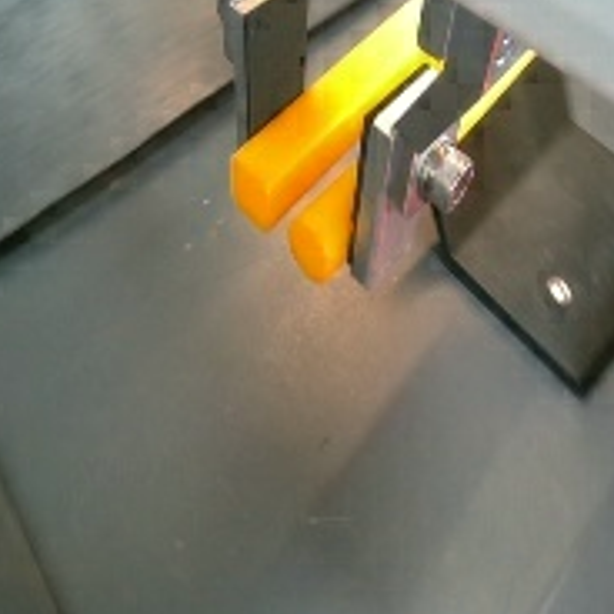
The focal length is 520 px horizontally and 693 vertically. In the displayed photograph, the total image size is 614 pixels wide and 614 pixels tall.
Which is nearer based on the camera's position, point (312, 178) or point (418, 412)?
point (312, 178)

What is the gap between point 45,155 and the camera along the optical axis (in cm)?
25.5

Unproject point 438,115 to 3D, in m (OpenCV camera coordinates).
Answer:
(0.028, -0.031, 0.113)

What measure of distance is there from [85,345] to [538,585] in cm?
20.3

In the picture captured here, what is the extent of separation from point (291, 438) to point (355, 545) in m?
0.041

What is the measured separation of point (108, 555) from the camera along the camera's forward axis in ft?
0.641

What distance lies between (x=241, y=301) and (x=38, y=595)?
0.404 feet

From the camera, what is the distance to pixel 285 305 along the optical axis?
251 millimetres

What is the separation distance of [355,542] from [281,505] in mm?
30

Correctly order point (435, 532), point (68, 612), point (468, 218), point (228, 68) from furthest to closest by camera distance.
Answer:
point (228, 68) → point (468, 218) → point (435, 532) → point (68, 612)

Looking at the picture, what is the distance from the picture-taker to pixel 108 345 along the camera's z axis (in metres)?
0.235

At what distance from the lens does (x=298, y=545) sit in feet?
0.663

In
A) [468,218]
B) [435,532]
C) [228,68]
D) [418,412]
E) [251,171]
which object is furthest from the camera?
[228,68]

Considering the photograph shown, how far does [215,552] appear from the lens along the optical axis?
19.9 cm

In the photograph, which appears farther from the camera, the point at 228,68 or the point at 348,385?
the point at 228,68

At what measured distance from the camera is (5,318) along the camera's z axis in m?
0.238

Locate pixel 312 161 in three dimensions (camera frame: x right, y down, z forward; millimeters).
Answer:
(1, -31, 150)

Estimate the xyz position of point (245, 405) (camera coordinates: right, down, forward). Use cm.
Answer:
(-2.7, 3.2, 22.7)

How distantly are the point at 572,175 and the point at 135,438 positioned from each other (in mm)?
250

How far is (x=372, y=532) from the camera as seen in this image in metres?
0.206

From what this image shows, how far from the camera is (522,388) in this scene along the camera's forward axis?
239 mm

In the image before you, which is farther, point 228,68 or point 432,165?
point 228,68
